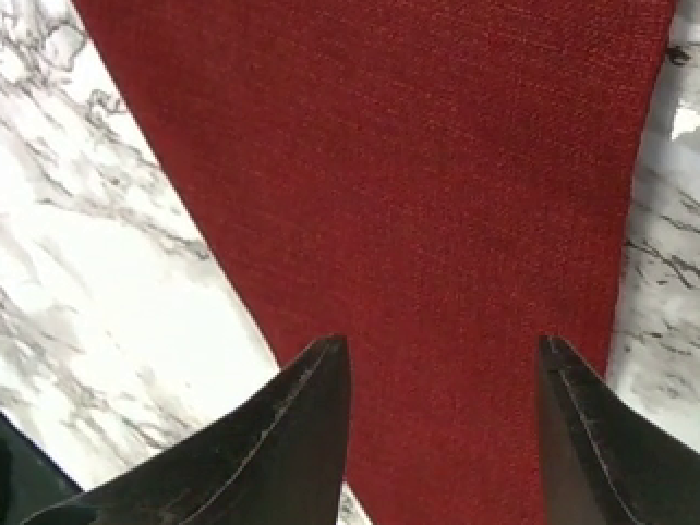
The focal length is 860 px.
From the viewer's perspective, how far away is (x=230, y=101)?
25.2cm

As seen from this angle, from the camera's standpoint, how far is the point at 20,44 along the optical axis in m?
0.32

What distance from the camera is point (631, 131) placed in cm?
16.9

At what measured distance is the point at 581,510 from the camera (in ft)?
0.27

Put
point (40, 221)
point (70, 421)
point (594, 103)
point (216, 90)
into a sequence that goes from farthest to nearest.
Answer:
1. point (70, 421)
2. point (40, 221)
3. point (216, 90)
4. point (594, 103)

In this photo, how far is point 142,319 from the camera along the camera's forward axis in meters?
0.33

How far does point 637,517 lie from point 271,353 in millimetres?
220

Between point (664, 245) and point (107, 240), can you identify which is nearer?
point (664, 245)

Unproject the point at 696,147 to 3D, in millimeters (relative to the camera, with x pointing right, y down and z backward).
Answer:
(70, -23, -166)

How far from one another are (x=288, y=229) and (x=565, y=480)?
166mm

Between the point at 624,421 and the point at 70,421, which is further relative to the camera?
the point at 70,421

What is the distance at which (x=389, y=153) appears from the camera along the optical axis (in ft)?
0.72

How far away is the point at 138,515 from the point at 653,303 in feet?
0.45

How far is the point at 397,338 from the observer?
24.0 cm

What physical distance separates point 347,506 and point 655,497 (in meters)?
0.22

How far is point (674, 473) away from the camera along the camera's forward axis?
0.08 metres

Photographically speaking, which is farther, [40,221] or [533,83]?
[40,221]

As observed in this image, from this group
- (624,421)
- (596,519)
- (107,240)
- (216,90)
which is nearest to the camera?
(596,519)

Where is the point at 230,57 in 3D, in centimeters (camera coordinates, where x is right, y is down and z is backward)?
(-3.3, -5.8, -24.6)

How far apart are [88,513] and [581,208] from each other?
0.13 m

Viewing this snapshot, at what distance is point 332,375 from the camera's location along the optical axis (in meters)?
0.13

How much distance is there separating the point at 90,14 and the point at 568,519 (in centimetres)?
22.9

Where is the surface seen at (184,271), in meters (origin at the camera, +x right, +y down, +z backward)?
(-0.055, 0.003, -0.303)
